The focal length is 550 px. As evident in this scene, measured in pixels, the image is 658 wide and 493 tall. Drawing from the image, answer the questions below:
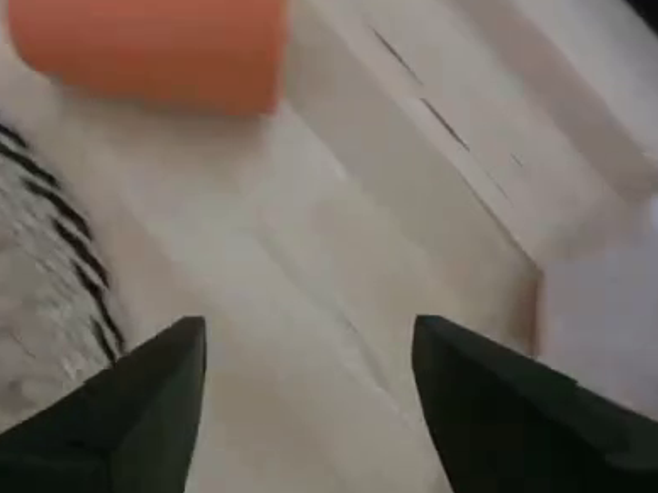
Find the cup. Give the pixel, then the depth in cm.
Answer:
(148,19), 18.4 cm

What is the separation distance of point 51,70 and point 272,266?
0.12 metres

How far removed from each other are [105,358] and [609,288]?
0.23 meters

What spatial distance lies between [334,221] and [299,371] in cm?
6.9

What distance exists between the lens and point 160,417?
0.07m

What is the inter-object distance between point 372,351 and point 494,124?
0.420 feet

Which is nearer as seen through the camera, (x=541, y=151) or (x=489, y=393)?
(x=489, y=393)

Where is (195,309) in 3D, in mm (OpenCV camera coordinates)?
(-58, 27, 231)

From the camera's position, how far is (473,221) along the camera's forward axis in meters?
0.27

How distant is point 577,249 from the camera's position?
28.1 cm

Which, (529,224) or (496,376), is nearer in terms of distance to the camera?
(496,376)

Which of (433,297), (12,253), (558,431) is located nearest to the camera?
(558,431)

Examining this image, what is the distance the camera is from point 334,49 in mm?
268

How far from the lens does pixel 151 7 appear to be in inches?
7.20

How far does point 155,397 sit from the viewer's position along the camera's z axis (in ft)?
0.22

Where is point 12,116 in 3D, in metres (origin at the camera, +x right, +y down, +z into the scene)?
(-0.139, -0.057, 0.224)

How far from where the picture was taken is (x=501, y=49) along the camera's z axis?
0.29 metres

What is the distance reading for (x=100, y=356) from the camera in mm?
214
